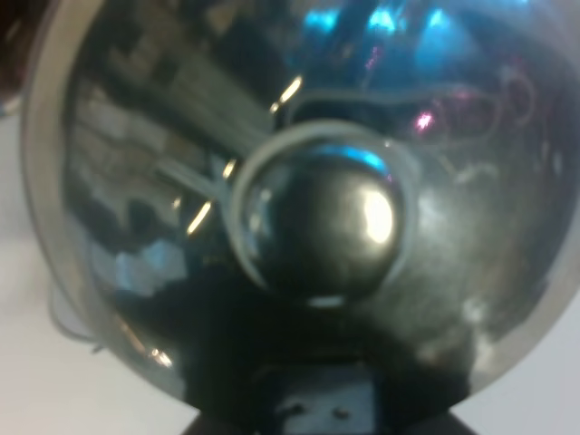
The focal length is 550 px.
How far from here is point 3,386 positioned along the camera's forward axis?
0.27 m

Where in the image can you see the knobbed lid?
(319,220)
